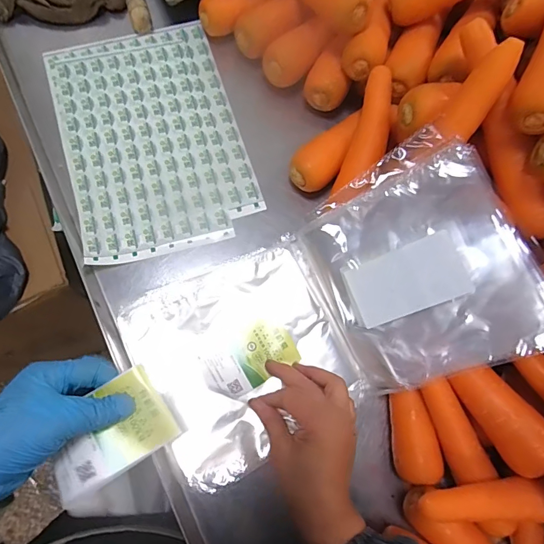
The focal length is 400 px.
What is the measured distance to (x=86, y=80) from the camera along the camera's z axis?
1.631 ft

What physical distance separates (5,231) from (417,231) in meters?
0.653

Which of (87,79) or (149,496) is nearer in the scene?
(149,496)

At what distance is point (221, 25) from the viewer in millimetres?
518

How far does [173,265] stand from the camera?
44.6cm

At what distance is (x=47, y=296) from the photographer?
66.9 centimetres

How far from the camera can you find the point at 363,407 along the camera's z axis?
411 millimetres

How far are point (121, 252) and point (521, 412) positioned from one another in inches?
16.28

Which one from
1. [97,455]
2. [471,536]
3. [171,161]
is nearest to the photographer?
[97,455]

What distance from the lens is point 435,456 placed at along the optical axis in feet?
1.241

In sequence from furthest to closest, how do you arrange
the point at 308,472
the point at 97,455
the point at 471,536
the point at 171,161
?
the point at 171,161, the point at 471,536, the point at 308,472, the point at 97,455

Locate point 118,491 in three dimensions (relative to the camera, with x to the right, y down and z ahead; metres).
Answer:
(-0.144, 0.205, 0.362)

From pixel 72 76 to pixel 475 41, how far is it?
1.485 feet

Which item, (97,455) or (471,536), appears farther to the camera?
(471,536)

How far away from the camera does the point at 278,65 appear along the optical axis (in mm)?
481

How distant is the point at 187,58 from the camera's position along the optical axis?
0.524 metres

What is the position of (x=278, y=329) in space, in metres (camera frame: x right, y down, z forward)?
(0.005, 0.060, 0.416)

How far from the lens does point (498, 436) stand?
0.355 m

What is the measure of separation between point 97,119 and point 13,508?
3.670ft

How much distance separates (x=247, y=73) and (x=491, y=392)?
1.513ft

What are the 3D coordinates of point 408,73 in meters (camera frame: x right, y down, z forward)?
(0.145, -0.214, 0.449)

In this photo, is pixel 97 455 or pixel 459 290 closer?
pixel 97 455

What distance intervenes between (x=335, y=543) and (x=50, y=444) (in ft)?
0.728
